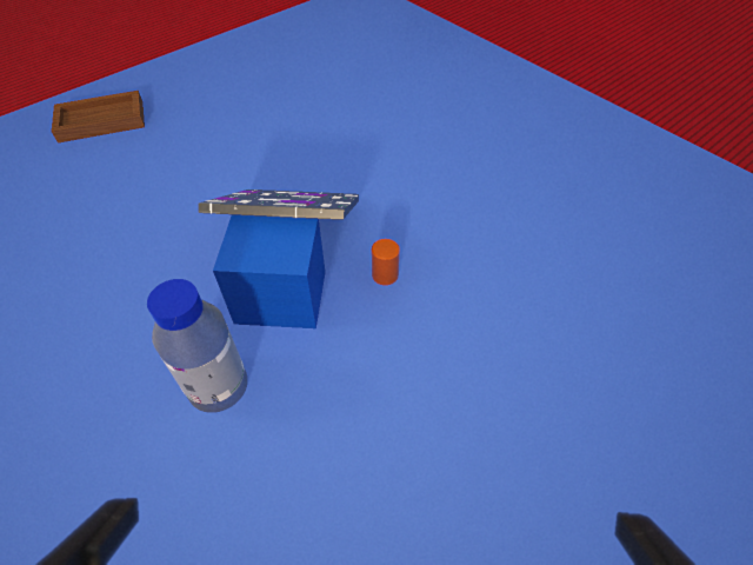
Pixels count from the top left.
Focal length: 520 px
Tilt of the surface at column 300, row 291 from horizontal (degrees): 90
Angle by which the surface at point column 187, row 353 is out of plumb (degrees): 23
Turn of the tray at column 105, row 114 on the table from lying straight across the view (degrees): 18
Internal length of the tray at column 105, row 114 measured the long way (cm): 8
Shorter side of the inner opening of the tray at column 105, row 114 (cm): 4
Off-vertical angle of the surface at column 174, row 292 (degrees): 90
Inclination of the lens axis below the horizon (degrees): 52
